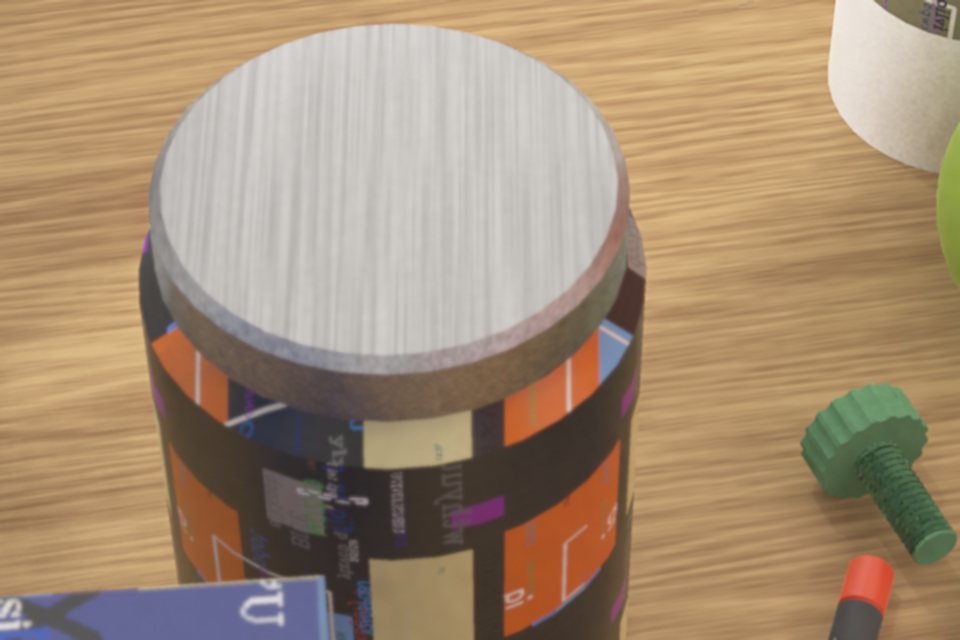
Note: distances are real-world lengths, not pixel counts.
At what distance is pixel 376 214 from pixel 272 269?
0.019 metres

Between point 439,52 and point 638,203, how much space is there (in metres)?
0.178

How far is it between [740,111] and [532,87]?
0.667ft

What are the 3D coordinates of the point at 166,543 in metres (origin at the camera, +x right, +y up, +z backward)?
(-0.062, -0.044, -0.580)

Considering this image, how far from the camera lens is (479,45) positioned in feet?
1.537

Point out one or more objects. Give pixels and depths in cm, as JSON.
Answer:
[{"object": "jar", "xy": [400, 337], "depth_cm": 42.8}]

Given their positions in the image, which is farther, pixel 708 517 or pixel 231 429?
pixel 708 517

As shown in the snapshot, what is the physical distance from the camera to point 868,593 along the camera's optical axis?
0.560 metres

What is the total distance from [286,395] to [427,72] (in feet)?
0.204

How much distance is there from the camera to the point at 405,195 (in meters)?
0.447

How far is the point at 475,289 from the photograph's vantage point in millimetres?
434

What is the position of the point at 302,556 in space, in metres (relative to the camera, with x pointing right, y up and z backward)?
(-0.028, -0.037, -0.458)

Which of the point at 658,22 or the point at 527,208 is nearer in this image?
the point at 527,208

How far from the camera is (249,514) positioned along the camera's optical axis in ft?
1.500

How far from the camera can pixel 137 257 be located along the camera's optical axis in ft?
2.068

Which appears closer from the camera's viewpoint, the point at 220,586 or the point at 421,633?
the point at 220,586

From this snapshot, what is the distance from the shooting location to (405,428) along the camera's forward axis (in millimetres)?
437

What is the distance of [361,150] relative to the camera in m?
0.453
